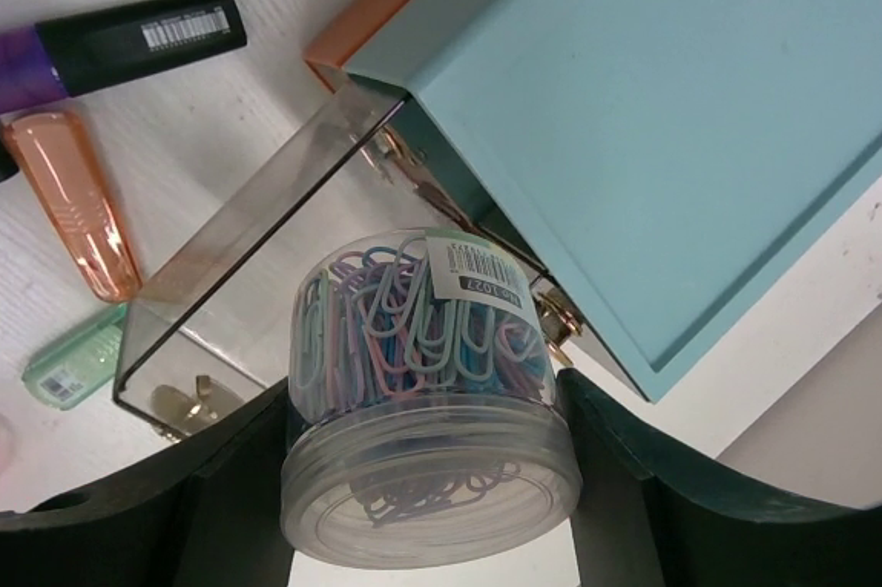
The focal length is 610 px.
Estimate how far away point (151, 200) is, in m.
0.271
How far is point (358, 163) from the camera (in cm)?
30.4
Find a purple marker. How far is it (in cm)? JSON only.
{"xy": [48, 62], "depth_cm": 22.3}
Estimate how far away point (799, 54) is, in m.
0.204
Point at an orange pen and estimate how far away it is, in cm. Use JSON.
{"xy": [51, 147], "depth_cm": 23.6}
